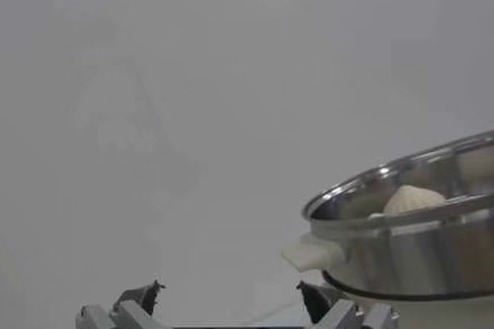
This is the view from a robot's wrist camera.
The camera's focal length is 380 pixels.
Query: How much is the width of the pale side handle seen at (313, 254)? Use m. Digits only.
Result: 0.060
